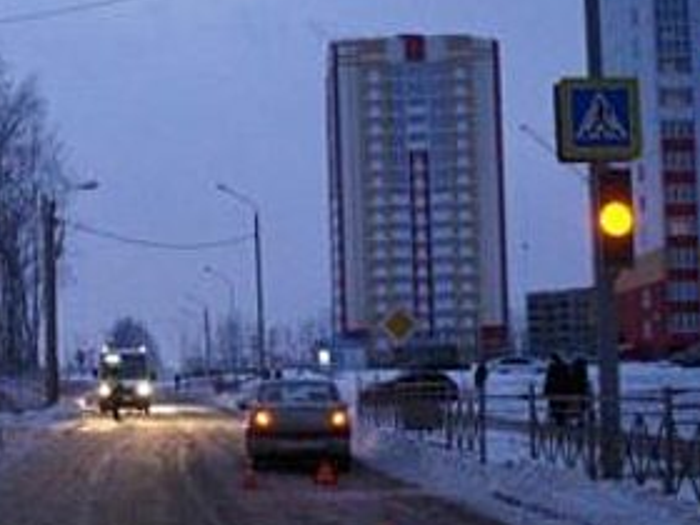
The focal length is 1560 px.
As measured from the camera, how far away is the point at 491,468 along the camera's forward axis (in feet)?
77.7

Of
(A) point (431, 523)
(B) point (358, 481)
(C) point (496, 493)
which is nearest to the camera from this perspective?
(A) point (431, 523)

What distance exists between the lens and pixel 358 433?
37.8 meters

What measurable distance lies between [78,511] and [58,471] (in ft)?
27.8

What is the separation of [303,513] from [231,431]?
25710 mm

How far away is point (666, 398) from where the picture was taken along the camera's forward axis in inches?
692

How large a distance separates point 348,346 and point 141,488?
4556 cm

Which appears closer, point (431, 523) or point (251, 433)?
point (431, 523)

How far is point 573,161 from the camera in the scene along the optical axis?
65.7 ft

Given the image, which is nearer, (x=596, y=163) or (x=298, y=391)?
(x=596, y=163)

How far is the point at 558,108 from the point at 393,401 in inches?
708

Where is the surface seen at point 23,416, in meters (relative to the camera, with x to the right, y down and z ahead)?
(-12.16, 5.73, 57.41)

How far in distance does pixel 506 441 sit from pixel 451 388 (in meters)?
5.02

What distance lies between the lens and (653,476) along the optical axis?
18432 millimetres

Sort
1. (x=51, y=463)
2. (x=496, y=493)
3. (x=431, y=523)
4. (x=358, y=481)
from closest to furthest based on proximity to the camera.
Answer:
(x=431, y=523)
(x=496, y=493)
(x=358, y=481)
(x=51, y=463)

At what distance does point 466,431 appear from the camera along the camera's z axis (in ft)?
94.1

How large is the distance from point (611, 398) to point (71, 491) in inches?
323

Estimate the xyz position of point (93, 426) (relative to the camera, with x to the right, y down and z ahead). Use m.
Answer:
(-8.27, 5.29, 49.91)

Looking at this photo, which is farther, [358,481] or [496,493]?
[358,481]

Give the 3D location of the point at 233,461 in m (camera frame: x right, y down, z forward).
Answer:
(-2.23, 3.83, 29.90)

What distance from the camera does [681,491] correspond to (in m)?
17.0

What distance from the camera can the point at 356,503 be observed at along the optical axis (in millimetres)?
20312

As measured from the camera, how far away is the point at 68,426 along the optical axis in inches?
1972
